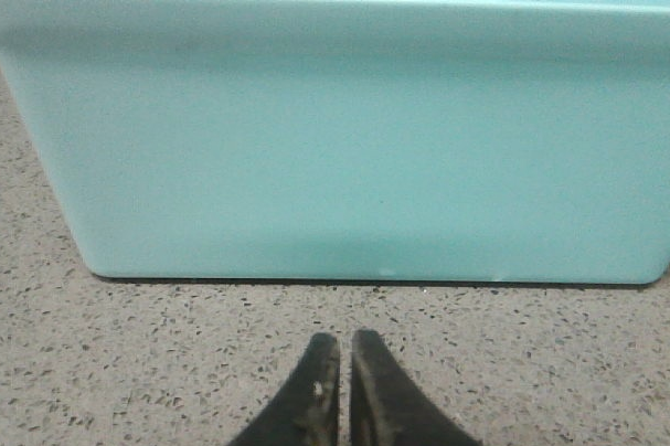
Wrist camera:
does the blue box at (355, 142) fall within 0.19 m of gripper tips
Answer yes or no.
yes

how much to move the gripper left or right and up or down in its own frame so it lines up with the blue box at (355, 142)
right 0.005 m; up 0.042 m

